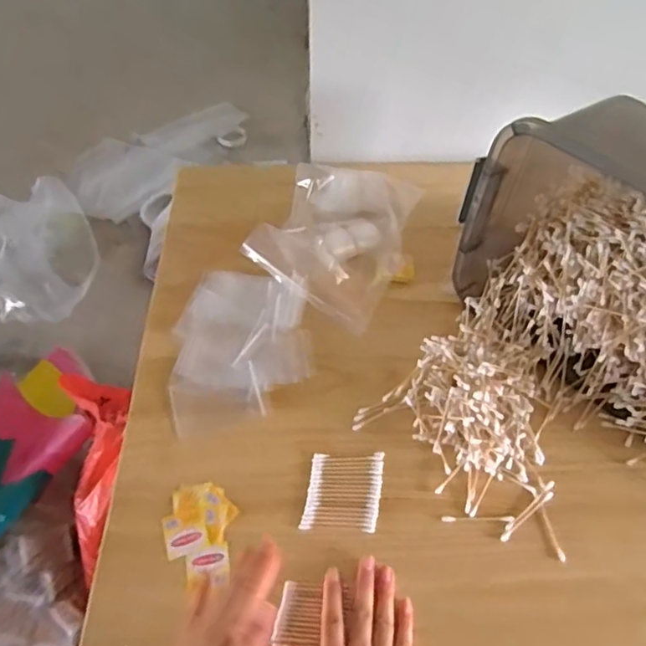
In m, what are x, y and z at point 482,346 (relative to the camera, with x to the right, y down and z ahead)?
(0.177, 0.027, 0.657)

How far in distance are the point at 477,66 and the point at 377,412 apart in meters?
0.48

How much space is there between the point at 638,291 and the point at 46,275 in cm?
122.7

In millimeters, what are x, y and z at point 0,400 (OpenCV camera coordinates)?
(-550, 135, 1072)

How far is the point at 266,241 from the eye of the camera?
2.522 feet

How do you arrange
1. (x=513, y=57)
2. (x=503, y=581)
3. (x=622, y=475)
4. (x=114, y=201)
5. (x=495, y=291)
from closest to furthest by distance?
1. (x=503, y=581)
2. (x=622, y=475)
3. (x=495, y=291)
4. (x=513, y=57)
5. (x=114, y=201)

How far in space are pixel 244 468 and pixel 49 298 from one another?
942mm

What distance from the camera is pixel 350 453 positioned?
0.63 meters

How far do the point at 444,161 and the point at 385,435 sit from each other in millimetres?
452

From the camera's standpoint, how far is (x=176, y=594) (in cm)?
55.9

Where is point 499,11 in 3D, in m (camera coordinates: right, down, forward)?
(0.229, -0.400, 0.780)

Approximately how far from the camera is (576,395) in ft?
2.17

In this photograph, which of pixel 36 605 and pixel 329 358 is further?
pixel 36 605

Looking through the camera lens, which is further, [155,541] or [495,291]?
[495,291]

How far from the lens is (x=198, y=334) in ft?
2.38

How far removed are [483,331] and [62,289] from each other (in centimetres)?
105.9

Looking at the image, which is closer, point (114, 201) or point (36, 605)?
point (36, 605)

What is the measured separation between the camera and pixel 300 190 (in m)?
0.85

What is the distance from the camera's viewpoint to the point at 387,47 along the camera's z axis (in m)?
0.80

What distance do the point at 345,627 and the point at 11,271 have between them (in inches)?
44.67

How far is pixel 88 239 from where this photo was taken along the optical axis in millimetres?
1479

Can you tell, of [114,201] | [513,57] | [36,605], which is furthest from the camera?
[114,201]

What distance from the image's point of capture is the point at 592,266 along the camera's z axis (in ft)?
2.20
